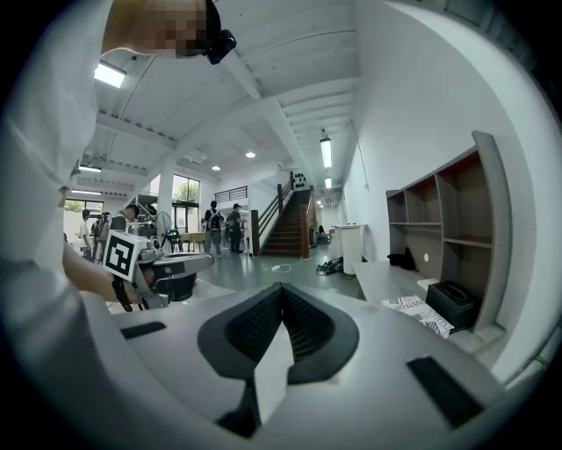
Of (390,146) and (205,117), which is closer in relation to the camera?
(390,146)

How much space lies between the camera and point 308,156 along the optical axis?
327.4 cm

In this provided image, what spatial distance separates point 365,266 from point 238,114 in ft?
7.662

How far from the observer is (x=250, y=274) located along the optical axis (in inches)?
87.04

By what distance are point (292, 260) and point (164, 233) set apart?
2.666 metres

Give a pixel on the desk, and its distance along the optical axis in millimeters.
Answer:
(380, 279), 679 millimeters

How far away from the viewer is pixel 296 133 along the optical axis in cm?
235.3

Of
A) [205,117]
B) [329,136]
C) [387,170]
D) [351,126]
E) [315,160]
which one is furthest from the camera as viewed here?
[315,160]

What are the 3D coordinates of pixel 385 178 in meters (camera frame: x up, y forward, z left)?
(0.433, 1.149, -1.067)

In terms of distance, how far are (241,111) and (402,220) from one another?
7.273ft

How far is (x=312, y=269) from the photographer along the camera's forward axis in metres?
2.340

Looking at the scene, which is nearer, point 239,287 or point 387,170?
point 387,170

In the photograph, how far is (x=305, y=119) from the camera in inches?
77.29

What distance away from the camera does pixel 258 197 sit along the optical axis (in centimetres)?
410.1

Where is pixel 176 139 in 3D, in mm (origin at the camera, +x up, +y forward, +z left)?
(1643, 1997, 2165)

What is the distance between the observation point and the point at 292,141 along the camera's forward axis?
2.330m

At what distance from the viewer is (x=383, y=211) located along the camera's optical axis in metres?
1.340

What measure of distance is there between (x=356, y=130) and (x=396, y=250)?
202.3 cm
